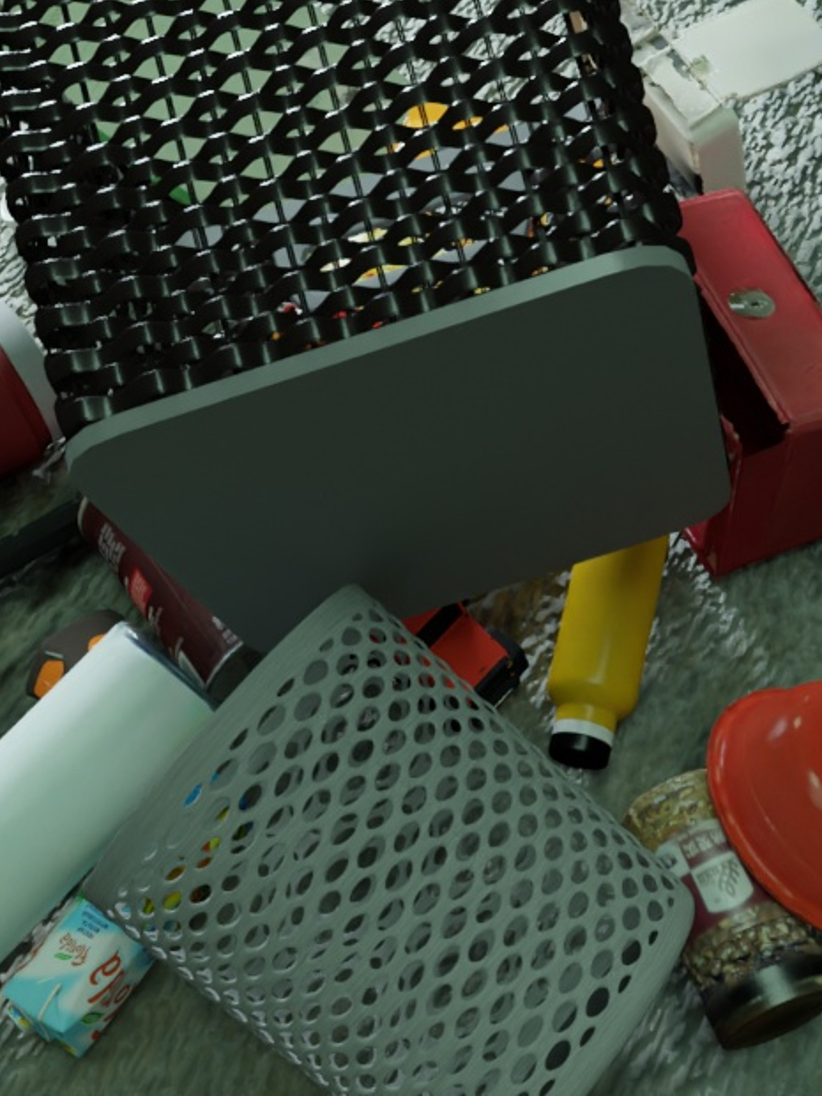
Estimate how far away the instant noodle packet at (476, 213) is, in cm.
91.7
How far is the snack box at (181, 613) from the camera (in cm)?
77.2
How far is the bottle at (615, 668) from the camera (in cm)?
77.4
